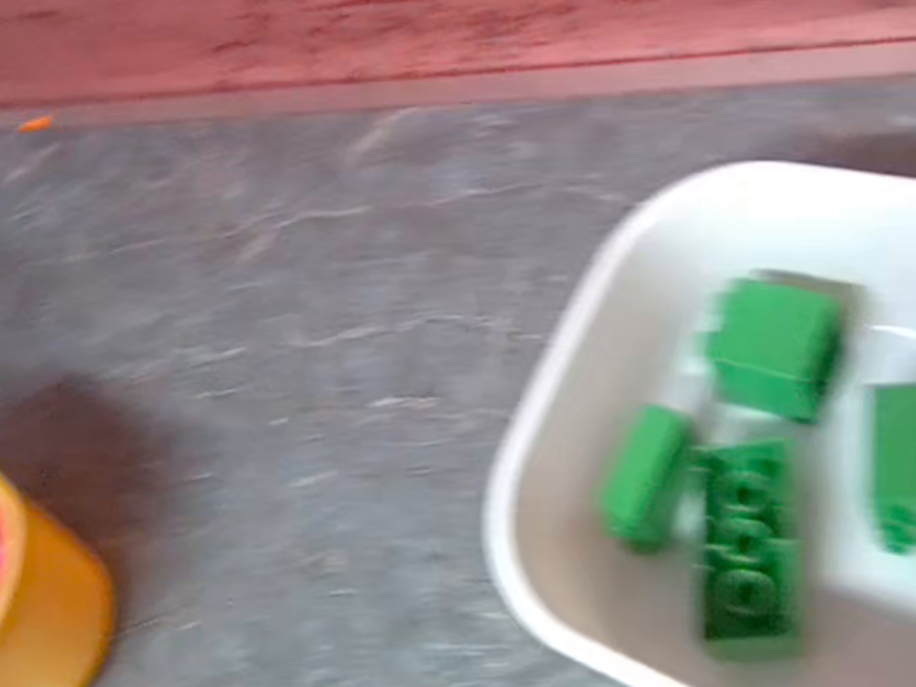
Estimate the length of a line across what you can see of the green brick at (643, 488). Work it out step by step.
Actual size ≈ 4.4 cm
Edges: (625, 544), (669, 409)
Size in pixels = √((669 − 625)² + (544 − 409)²) = 142 px
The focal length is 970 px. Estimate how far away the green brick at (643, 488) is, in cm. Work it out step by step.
Depth = focal length × actual size / size in pixels = 970 × 4.4 / 142 = 30.1 cm
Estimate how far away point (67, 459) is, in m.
0.483
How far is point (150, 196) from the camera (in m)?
0.563
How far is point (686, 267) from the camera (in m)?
0.342
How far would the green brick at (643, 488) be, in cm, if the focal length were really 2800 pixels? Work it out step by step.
Depth = focal length × actual size / size in pixels = 2800 × 4.4 / 142 = 86.8 cm
